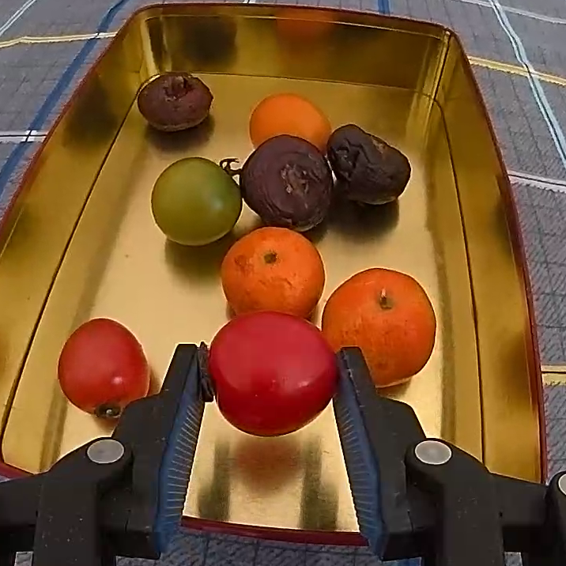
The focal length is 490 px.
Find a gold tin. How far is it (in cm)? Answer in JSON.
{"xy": [469, 141], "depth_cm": 20.1}
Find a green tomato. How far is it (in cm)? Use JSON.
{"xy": [194, 201], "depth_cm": 18.1}
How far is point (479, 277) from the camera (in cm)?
18.1
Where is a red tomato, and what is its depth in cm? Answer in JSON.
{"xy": [272, 371], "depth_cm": 10.4}
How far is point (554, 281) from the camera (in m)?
0.192
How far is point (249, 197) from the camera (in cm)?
19.1
